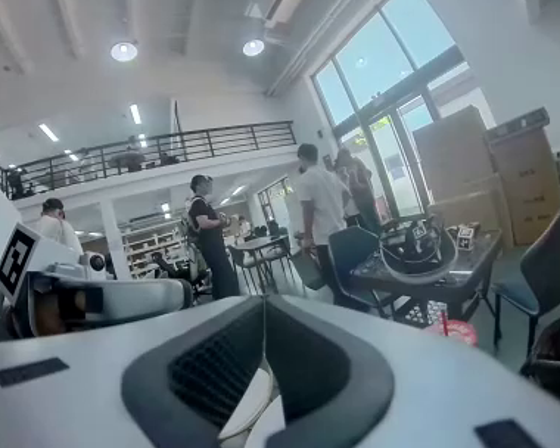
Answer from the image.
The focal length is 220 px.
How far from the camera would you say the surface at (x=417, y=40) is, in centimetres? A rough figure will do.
278 cm

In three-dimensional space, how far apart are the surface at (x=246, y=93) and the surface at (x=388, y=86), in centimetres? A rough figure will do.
381 cm

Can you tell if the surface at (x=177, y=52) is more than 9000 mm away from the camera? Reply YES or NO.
NO

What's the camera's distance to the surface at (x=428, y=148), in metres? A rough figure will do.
2.21 m

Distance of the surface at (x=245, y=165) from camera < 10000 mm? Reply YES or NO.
YES

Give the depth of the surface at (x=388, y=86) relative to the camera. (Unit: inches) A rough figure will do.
143 in

